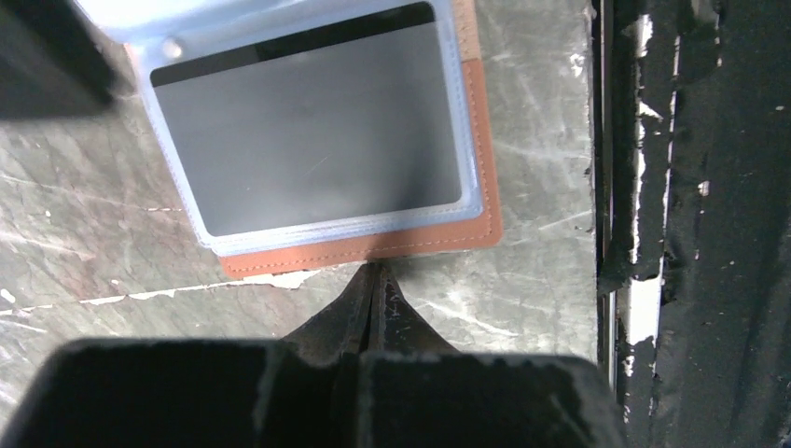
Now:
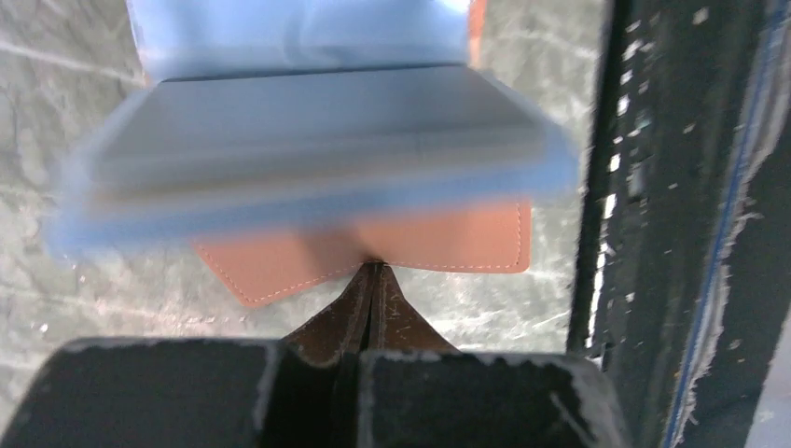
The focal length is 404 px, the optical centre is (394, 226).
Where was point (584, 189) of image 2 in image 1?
[592, 13]
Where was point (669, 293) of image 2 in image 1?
[788, 182]
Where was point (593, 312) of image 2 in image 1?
[636, 211]
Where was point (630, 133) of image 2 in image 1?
out of view
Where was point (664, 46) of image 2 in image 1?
out of view
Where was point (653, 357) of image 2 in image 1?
[761, 286]
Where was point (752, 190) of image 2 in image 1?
out of view
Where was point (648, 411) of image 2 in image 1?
[759, 368]
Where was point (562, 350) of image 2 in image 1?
[592, 265]
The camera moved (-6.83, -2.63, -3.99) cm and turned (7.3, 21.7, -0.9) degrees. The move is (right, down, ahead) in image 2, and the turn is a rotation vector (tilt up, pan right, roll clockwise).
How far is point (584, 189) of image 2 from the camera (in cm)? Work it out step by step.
Match in image 1: (592, 13)
Lens distortion: small
Corrected for the turn = (592, 13) rotated by (-7.3, -21.7, 0.9) degrees = (422, 94)
Parallax in x = 422 - 584 = -162 px
Pixels from centre = 422 - 394 = 28 px
Depth = (focal length * move right - pixels from centre * move ahead) / parallax = (404 * (-6.83) - 28 * (-3.99)) / (-162) = (-2759.32 - (-111.72)) / (-162) = -2647.6 / (-162) = 16.3 cm
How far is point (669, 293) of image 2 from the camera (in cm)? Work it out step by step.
Match in image 1: (788, 182)
Lens distortion: small
Corrected for the turn = (788, 182) rotated by (-7.3, -21.7, 0.9) degrees = (561, 242)
Parallax in x = 561 - 669 = -108 px
Pixels from centre = 561 - 394 = 167 px
Depth = (focal length * move right - pixels from centre * move ahead) / parallax = (404 * (-6.83) - 167 * (-3.99)) / (-108) = (-2759.32 - (-666.33)) / (-108) = -2092.99 / (-108) = 19.4 cm
